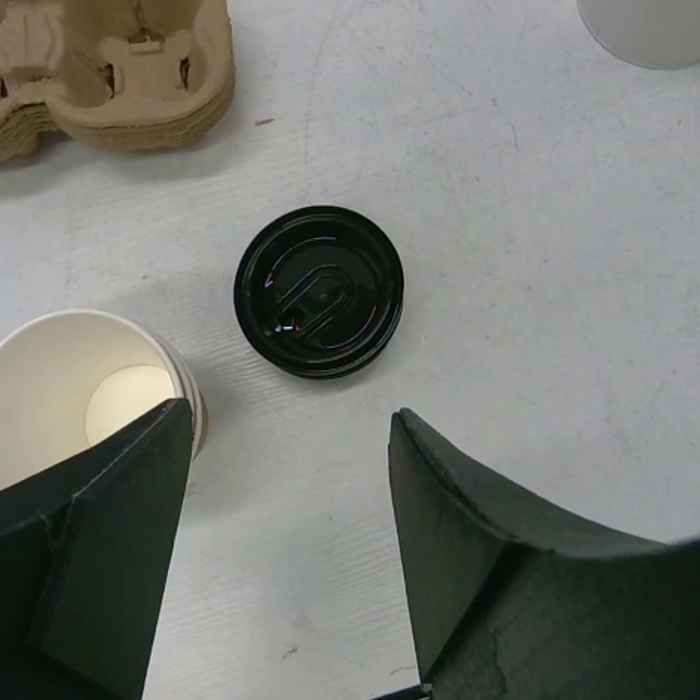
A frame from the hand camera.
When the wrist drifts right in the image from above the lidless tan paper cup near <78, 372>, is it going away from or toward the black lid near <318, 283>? toward
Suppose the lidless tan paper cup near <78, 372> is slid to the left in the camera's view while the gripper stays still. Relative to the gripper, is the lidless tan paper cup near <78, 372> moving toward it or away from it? away from it
